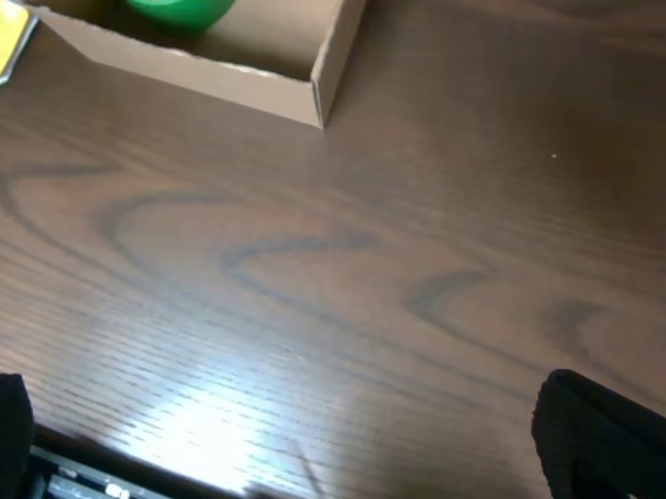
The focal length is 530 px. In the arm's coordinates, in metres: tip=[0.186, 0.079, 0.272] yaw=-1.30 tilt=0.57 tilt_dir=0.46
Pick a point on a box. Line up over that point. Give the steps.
Box: at (292, 58)
Spot straight below the gripper: (329, 319)
Offset right in the picture: about -0.025 m
Offset up in the picture: about 0.192 m
Picture right, in the arm's axes = (cos(yaw), sin(yaw)) = (cos(-1.30), sin(-1.30)) = (0.267, -0.964)
Picture up, in the arm's axes = (-sin(yaw), cos(yaw)) = (0.964, 0.267)
Move = offset right * picture right + offset up * picture up = -0.025 * (0.267, -0.964) + 0.192 * (0.964, 0.267) = (0.178, 0.075) m
Goal = tip + move = (0.186, 0.079) + (0.178, 0.075) = (0.364, 0.154) m
Length of the move = sqrt(0.178^2 + 0.075^2) = 0.193 m
Lined up before the move (within 0.02 m)? 0.193 >= 0.02, so no
